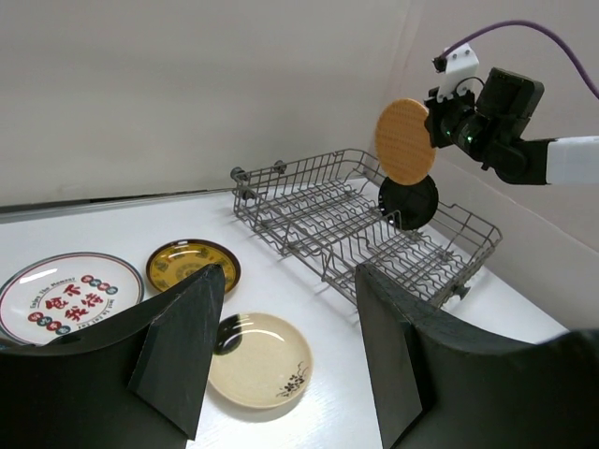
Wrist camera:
**Question:** Which is closer to the camera if you compare point 124,189 and point 410,41?
**Answer:** Point 124,189 is closer to the camera.

**Question:** What's the straight distance from point 256,342 over to point 139,262?
**Answer:** Looks like 243 millimetres.

**Question:** what depth is point 517,136 at
**Answer:** 503 millimetres, roughly.

**Question:** Point 103,64 — depth?
**Answer:** 600 millimetres.

**Question:** Could you estimate how far point 256,342 is from the camera?
**Answer:** Depth: 526 millimetres.

**Question:** Looking at this photo, what's the depth of point 139,262?
**Answer:** It's 604 millimetres away.

**Question:** What's the depth of point 343,177 in this frame?
**Answer:** The camera is 1048 millimetres from point 343,177.

**Question:** Estimate, in the real 3D scene, the distance from point 410,41 to point 124,189.
**Answer:** Roughly 781 millimetres in a straight line.

